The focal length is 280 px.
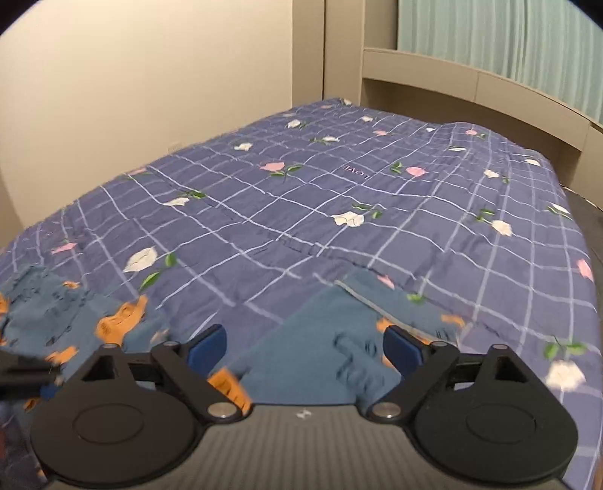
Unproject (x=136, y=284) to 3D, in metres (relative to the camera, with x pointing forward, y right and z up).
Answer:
(0.294, -0.205, -0.027)

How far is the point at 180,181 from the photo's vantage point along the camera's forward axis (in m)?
0.502

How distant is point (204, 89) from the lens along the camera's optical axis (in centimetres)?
127.5

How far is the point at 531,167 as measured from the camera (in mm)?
597

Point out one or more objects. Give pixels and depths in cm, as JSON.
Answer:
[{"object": "floral grid bedspread", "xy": [338, 196], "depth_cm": 45.5}]

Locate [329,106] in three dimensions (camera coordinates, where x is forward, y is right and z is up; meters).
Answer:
(1.040, 0.099, 0.650)

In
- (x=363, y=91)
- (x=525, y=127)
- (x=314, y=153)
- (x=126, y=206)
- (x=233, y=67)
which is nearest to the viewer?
(x=126, y=206)

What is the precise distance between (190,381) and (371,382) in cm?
17.0

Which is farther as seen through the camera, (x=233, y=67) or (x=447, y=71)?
(x=233, y=67)

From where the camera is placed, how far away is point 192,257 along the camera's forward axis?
0.332m

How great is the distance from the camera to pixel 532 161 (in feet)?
2.071

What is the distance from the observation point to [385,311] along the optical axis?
10.11 inches

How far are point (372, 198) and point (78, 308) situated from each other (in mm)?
465

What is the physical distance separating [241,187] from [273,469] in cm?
47.8

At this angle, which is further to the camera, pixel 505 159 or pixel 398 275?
pixel 505 159

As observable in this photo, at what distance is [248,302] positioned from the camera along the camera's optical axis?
27.6 centimetres

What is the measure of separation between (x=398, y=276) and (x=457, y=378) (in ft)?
0.740

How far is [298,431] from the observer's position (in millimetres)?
51
